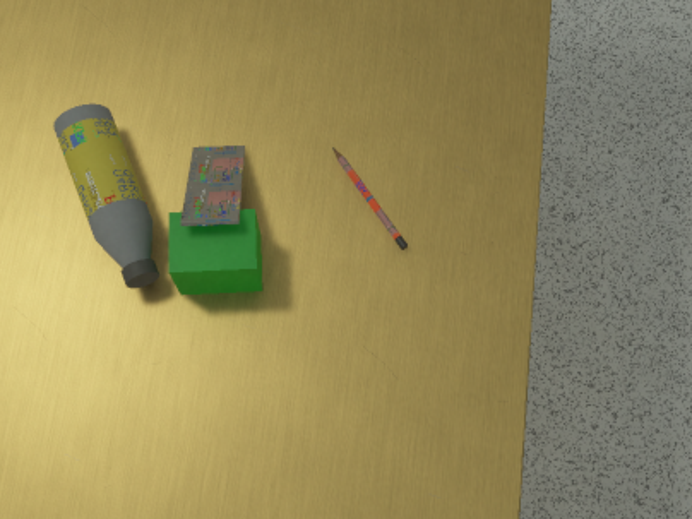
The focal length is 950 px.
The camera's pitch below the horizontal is 71°.
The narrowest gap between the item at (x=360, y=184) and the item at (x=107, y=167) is 18.0 cm.
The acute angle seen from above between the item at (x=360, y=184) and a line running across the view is 56°.
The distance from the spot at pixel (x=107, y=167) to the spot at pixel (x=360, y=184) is 22.7 cm.
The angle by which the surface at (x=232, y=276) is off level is 88°.
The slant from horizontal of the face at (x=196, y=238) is 0°.
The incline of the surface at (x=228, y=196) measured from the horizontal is 36°.
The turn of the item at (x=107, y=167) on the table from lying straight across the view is 68°.
